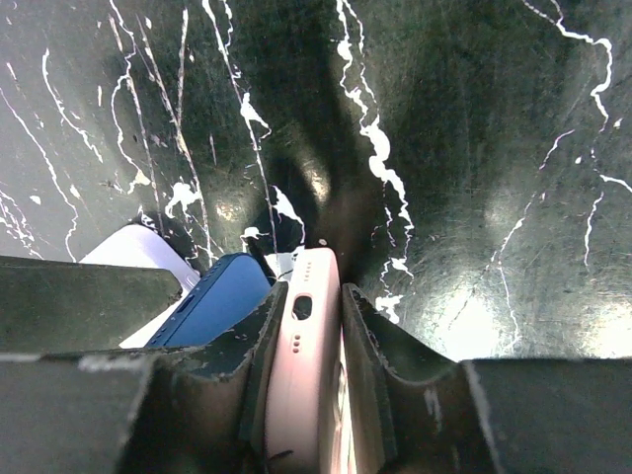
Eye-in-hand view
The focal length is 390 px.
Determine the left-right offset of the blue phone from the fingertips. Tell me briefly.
My estimate is 3 centimeters left.
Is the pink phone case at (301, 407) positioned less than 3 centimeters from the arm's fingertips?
No.
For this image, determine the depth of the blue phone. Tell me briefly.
Close to 14 centimeters.
